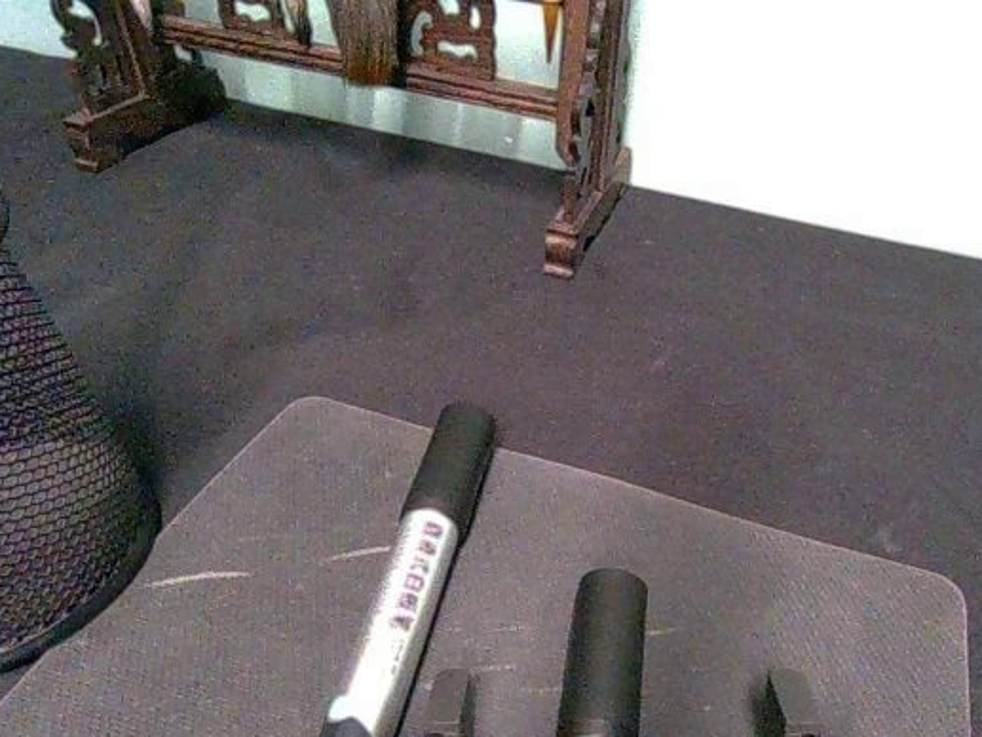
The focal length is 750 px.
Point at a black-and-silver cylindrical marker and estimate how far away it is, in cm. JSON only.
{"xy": [439, 508], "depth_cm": 21.1}
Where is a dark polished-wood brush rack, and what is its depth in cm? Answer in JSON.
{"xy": [139, 94], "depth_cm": 38.7}
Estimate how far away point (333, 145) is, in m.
0.41
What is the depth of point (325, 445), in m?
0.25
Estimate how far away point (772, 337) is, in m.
0.31
